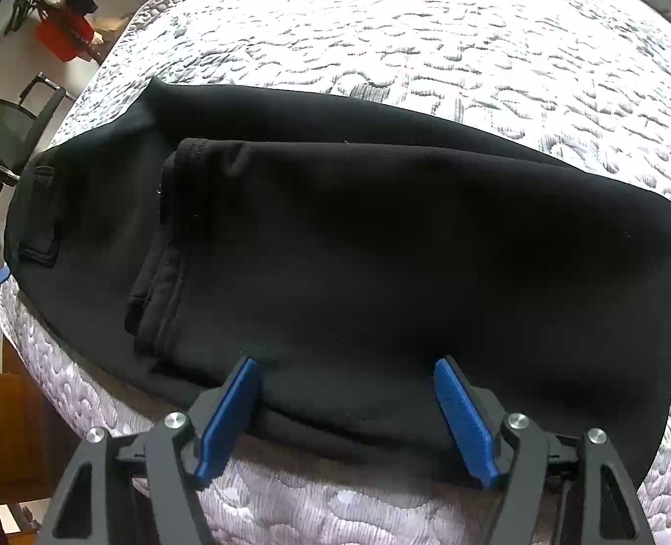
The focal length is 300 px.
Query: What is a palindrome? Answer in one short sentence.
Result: A palindrome is a word or phrase that reads the same forwards and backwards.
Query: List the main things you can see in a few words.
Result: Black garment, quilted cover, gripper jaws, chair
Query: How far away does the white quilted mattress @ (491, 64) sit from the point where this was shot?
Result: Roughly 5.7 in.
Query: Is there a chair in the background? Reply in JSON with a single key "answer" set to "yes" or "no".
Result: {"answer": "yes"}
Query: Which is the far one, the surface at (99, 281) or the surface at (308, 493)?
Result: The surface at (99, 281).
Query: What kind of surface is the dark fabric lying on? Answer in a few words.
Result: A pale quilted cover
